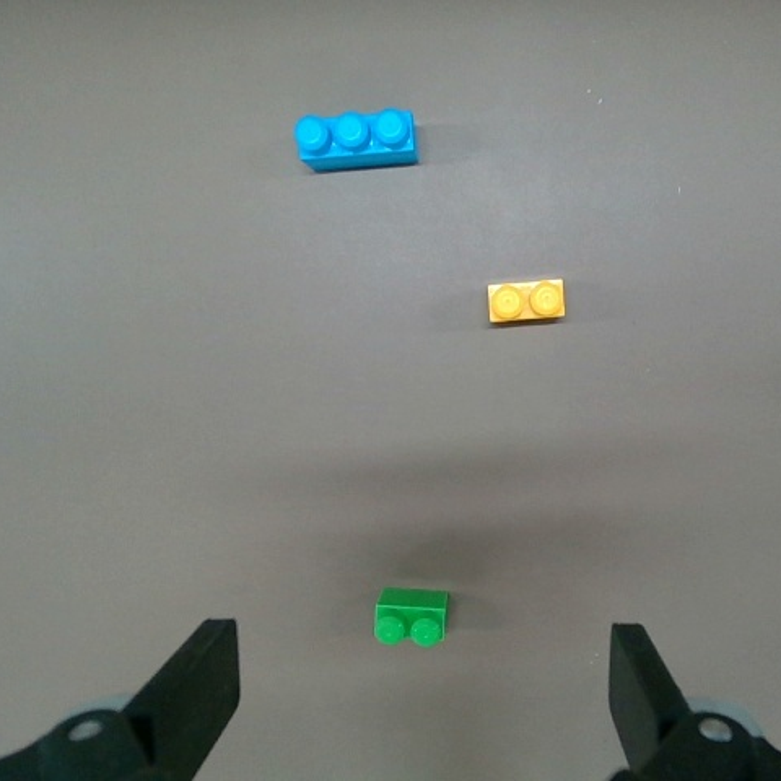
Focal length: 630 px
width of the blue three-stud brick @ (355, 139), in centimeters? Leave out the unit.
4.6
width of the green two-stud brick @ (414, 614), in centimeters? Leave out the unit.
4.1
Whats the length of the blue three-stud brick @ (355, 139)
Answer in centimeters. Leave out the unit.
9.3
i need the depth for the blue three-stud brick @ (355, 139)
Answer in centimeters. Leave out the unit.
50.0
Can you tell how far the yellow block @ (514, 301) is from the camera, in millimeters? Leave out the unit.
521
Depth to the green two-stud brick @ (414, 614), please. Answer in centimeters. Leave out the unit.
57.0
